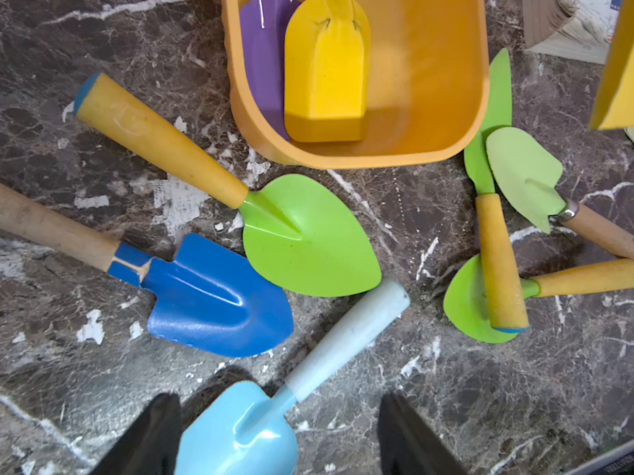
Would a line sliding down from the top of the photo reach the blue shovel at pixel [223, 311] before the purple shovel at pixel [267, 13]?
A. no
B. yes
A
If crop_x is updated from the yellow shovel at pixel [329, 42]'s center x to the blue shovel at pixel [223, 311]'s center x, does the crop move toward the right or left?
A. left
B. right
A
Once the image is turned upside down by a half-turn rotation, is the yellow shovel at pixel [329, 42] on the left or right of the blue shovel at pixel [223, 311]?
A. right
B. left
B
